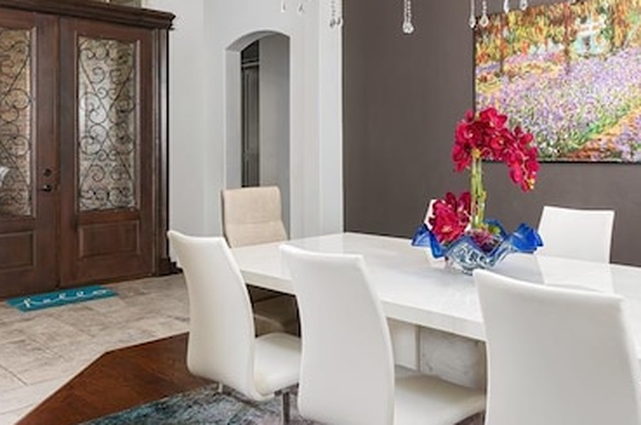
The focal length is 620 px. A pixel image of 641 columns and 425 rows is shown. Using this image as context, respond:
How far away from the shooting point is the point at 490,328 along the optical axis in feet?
4.61

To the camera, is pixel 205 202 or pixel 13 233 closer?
pixel 13 233

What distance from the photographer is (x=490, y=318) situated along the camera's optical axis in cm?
139

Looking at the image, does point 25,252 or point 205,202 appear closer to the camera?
point 25,252

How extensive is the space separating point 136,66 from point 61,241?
1.70 metres

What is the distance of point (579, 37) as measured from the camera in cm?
343

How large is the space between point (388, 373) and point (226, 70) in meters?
4.94

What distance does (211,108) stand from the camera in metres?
6.37

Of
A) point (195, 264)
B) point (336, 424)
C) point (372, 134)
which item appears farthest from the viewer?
point (372, 134)

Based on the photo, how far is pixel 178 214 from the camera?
632 cm

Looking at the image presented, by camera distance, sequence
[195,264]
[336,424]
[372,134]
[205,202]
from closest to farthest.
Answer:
1. [336,424]
2. [195,264]
3. [372,134]
4. [205,202]

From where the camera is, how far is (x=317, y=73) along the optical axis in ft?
15.9

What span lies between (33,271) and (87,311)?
826 millimetres

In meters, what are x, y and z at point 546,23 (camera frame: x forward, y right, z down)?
(3.58, 1.36, -1.14)

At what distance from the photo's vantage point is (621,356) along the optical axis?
1186 millimetres

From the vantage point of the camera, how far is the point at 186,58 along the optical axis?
622cm

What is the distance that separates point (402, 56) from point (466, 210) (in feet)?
7.97

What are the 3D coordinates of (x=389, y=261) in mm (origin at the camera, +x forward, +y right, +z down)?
(2650, 298, 202)

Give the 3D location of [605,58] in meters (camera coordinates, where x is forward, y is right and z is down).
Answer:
(3.31, 1.59, -0.86)

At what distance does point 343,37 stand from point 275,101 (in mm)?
2711

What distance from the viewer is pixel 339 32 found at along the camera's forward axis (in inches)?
193

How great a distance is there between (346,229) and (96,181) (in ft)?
7.81

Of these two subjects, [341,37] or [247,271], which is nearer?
[247,271]
